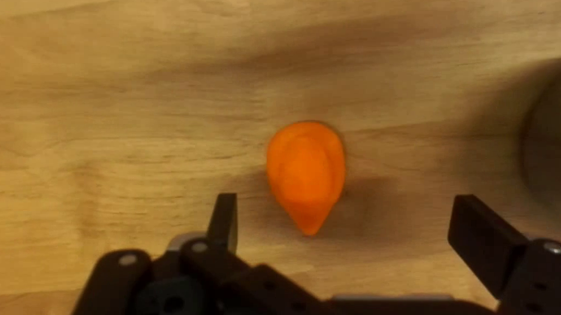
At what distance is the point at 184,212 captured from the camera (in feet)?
0.71

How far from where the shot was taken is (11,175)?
215 mm

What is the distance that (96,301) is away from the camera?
0.294 feet

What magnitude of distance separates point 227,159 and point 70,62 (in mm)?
91

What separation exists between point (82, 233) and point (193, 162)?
80mm

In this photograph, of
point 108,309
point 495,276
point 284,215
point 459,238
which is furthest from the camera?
point 284,215

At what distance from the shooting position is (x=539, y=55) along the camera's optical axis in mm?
184

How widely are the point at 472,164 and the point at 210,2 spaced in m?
0.15

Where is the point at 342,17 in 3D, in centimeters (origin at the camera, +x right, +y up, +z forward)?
(2.8, 6.4, 18.4)

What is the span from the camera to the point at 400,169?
202mm

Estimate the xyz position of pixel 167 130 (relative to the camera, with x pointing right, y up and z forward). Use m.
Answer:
(-0.058, 0.014, 0.203)

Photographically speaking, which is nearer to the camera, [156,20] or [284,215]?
[156,20]

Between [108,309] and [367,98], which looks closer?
[108,309]

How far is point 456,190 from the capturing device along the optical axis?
0.668 feet

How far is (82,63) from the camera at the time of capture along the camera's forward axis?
0.20 meters

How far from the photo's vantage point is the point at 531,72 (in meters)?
0.19

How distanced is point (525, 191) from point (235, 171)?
0.476ft

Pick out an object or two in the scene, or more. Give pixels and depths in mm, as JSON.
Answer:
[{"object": "duck", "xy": [307, 174], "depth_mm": 179}]
